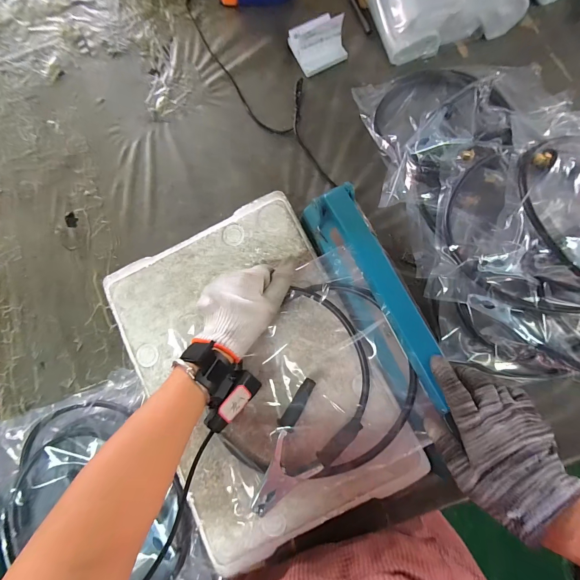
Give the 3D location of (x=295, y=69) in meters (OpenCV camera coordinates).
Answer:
(0.009, -0.378, 0.512)

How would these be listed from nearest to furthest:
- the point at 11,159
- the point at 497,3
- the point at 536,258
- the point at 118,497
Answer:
the point at 118,497
the point at 536,258
the point at 497,3
the point at 11,159

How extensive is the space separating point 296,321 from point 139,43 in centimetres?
58.5

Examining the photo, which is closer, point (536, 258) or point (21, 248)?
point (536, 258)

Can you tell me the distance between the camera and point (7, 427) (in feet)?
1.384

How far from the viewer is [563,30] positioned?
500 millimetres

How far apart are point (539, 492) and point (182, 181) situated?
0.570 m

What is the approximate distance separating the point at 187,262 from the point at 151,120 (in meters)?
0.293

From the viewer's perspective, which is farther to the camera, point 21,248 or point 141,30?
point 141,30

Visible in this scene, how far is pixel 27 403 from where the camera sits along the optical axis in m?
0.457

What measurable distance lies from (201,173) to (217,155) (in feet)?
0.133

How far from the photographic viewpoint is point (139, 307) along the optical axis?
1.340 ft

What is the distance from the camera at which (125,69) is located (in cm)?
54.0

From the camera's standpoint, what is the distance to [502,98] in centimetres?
45.3

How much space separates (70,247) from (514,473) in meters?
0.638

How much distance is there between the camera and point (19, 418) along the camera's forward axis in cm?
43.5

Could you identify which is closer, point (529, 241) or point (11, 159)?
point (529, 241)

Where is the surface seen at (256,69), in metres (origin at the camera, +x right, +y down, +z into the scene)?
(-0.059, -0.384, 0.523)

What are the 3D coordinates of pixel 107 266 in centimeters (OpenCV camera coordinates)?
(-29.8, -3.8, 49.0)

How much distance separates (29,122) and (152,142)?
239 millimetres

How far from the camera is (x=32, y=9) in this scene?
579 mm

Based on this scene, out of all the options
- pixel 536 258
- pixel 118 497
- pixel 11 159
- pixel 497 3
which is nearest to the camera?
pixel 118 497

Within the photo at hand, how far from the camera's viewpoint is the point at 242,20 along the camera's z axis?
1.782 ft
